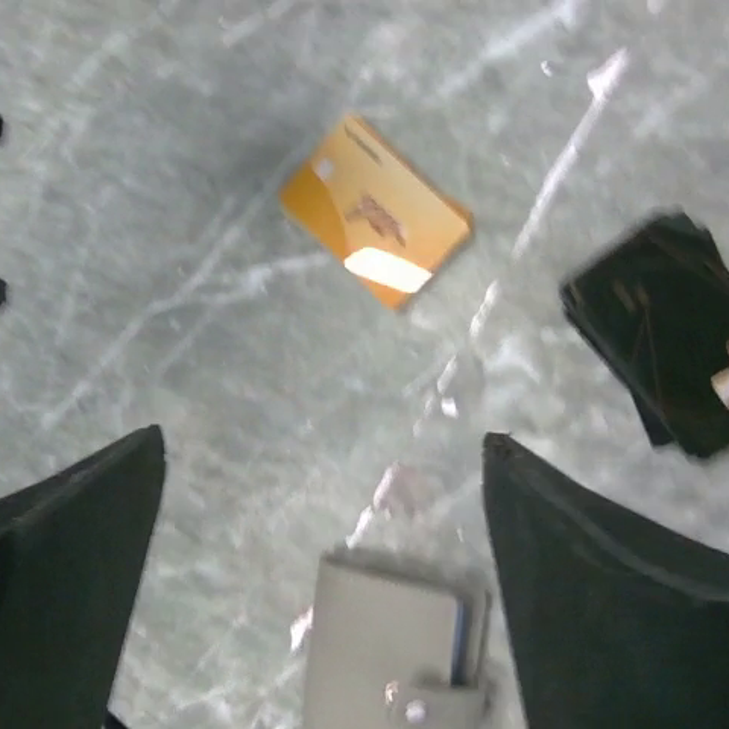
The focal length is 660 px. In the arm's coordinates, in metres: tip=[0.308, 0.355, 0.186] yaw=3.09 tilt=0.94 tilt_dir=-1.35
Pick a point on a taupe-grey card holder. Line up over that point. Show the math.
Taupe-grey card holder: at (397, 631)
Spot straight below the gripper: (464, 408)
Error right in the picture: about -0.030 m
Error up in the picture: about -0.105 m
Picture right, in the arm's axes = (cos(yaw), sin(yaw)) = (cos(3.09), sin(3.09)) = (-0.999, 0.052)
Picture up, in the arm's axes = (-sin(yaw), cos(yaw)) = (-0.052, -0.999)
Move = error right * picture right + error up * picture up = -0.030 * (-0.999, 0.052) + (-0.105) * (-0.052, -0.999) = (0.035, 0.103) m
Goal = tip + move = (0.308, 0.355) + (0.035, 0.103) = (0.343, 0.458) m
Distance to move = sqrt(0.035^2 + 0.103^2) = 0.109 m
Lined up before the move (within 0.02 m)? 0.109 >= 0.02, so no
